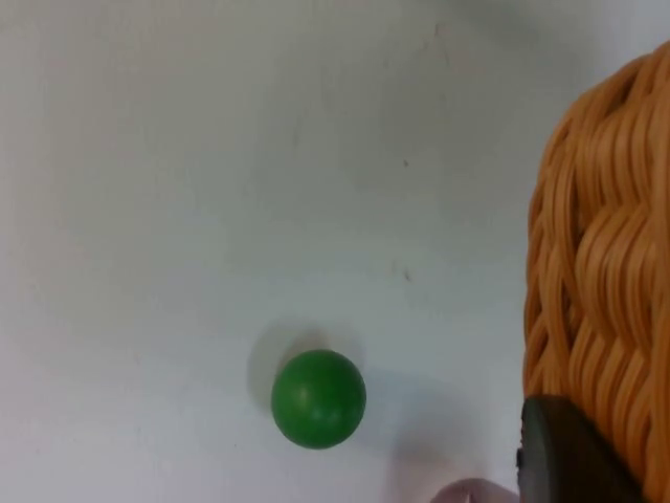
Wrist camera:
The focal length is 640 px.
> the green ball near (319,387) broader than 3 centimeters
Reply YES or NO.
YES.
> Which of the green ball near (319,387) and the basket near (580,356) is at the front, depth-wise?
The basket.
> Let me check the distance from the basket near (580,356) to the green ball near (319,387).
Approximately 168 millimeters.
